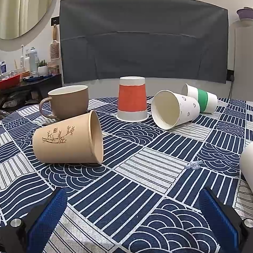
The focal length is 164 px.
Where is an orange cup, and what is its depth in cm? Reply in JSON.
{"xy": [132, 99], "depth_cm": 32.7}
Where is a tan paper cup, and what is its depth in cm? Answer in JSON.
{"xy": [68, 139], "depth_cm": 18.0}
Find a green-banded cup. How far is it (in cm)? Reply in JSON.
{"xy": [201, 99], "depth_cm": 37.4}
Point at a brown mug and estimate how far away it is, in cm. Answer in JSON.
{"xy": [68, 101], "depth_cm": 32.9}
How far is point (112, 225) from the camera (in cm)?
13.5
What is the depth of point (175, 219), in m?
0.140
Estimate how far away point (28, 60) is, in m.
0.829
